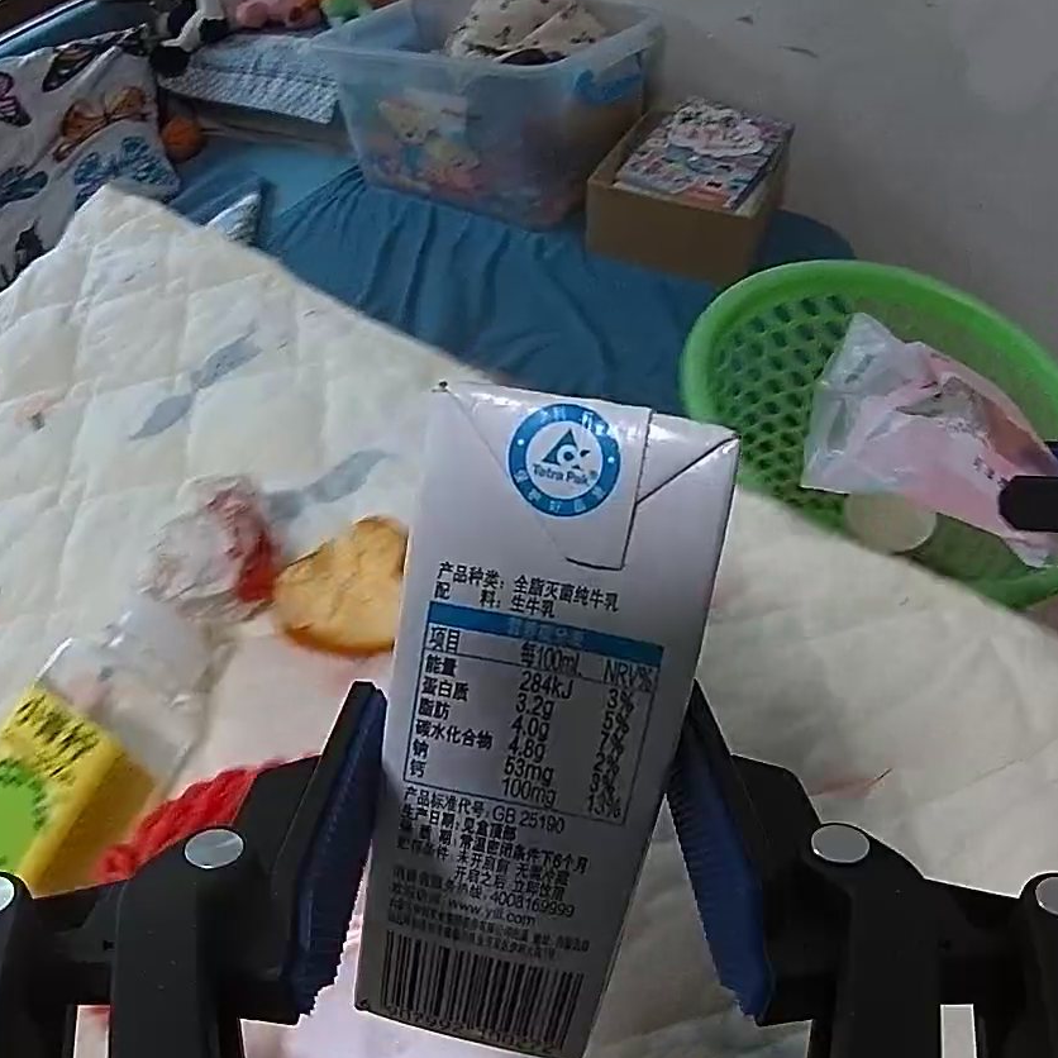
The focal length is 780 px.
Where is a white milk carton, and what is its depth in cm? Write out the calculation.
Position in the image: (544, 659)
Edge pixels: (385, 698), (679, 748)
Apparent size = √((679 − 385)² + (748 − 698)²) = 298 px
True size ≈ 4.0 cm
Depth = focal length × true size / apparent size = 780 × 4.0 / 298 = 10.5 cm
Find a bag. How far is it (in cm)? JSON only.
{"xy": [913, 430], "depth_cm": 22.7}
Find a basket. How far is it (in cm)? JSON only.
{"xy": [773, 356], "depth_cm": 50.6}
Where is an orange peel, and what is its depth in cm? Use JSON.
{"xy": [346, 590], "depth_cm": 28.4}
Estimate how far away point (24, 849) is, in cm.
19.3
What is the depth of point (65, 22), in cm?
117.0
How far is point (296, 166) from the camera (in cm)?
121.1
